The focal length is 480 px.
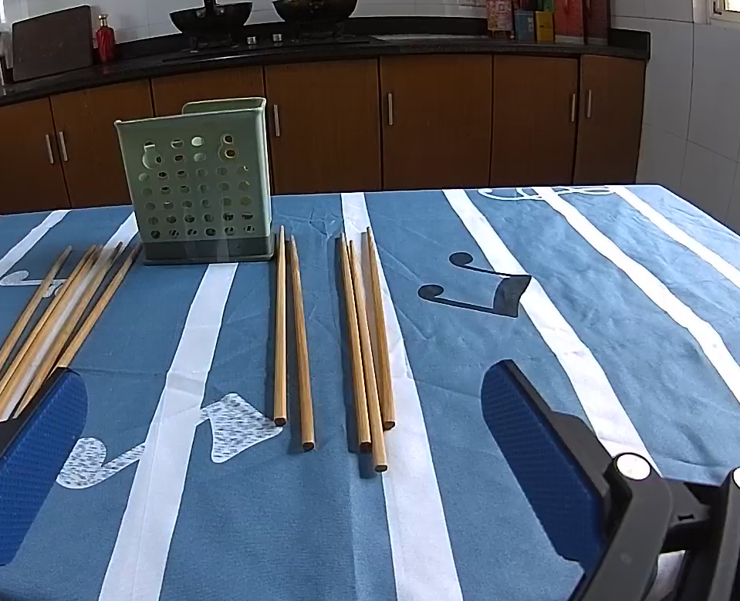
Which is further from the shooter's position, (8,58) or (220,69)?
(8,58)

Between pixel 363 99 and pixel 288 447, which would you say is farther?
pixel 363 99

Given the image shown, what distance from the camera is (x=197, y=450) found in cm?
24.5

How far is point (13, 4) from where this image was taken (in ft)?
4.637

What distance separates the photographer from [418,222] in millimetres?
514

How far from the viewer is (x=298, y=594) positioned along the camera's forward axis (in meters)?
0.179

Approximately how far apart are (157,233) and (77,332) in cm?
13.0

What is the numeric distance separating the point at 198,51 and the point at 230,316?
1512 mm

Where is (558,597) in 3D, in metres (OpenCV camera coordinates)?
(0.091, 0.136, 0.174)

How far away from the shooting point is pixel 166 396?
0.912 feet

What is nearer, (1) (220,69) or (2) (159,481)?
(2) (159,481)

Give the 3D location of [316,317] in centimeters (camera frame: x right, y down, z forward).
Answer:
(-4.0, 1.3, 36.0)

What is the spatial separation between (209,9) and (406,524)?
1636mm

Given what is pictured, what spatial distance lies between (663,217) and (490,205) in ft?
0.806

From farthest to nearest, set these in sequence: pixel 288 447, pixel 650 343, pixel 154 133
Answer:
pixel 154 133 → pixel 650 343 → pixel 288 447

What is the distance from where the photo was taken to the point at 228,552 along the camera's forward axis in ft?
0.635

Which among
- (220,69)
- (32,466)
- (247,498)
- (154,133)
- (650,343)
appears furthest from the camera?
(220,69)

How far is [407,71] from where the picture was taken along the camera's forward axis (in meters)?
1.450

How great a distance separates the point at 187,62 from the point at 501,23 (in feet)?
4.565

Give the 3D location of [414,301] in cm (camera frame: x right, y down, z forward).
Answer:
(3.6, 0.1, 38.0)

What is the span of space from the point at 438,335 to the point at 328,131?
132.0 centimetres

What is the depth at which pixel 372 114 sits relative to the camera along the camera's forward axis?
4.950 ft

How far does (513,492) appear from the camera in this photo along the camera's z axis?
228 millimetres
